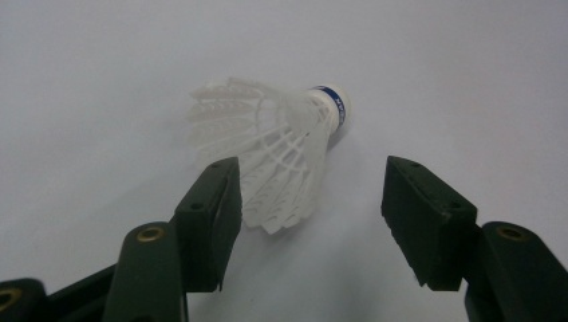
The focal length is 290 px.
camera range to pixel 359,303	12.3cm
range to pixel 174,42	17.6cm
Euclidean distance pixel 359,303 to pixel 481,124	14.7cm
pixel 28,193 ↔ pixel 174,42 distance	11.0cm
direct distance pixel 268,168–pixel 62,273	9.3cm
pixel 62,273 depth (from camera)	10.9cm
